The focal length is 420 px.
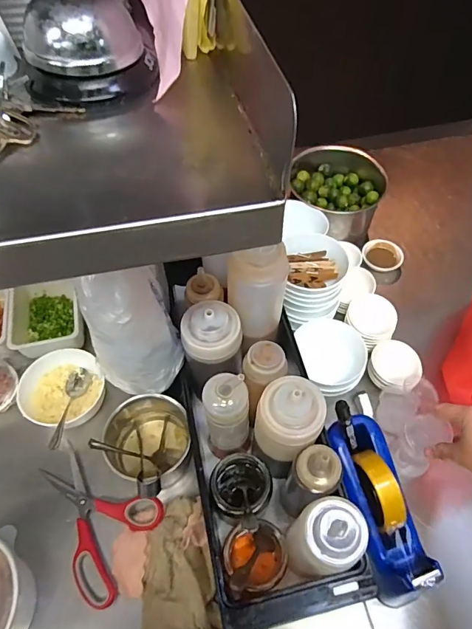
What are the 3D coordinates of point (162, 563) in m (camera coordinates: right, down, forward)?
(-0.078, 0.269, 0.452)

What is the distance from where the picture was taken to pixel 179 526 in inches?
18.50

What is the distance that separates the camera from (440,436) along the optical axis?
1.624 feet

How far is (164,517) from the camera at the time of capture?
1.563 feet

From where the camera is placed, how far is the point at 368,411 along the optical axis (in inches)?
23.62

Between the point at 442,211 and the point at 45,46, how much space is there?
829mm

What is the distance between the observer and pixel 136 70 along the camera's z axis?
0.27 metres

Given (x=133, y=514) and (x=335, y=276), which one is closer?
(x=133, y=514)

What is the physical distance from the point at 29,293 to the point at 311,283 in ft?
1.37

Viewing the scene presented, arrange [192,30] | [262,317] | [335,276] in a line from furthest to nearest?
[335,276]
[262,317]
[192,30]

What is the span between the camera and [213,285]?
1.670 ft

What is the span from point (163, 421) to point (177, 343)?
0.13 meters

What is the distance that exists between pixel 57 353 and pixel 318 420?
14.57 inches

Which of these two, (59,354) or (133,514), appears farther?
(59,354)

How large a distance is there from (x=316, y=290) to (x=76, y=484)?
15.66 inches

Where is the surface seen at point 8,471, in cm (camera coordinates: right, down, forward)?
(-28.8, 20.1, 54.4)

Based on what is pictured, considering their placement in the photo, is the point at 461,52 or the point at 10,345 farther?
the point at 461,52

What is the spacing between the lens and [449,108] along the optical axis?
234.8 centimetres

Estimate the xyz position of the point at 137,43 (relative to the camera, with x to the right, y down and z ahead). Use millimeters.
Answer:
(-60, -166, 268)

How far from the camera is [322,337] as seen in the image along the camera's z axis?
611 mm

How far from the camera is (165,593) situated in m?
0.44

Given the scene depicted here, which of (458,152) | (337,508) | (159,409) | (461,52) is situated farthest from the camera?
(461,52)

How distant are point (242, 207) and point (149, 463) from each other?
382 millimetres
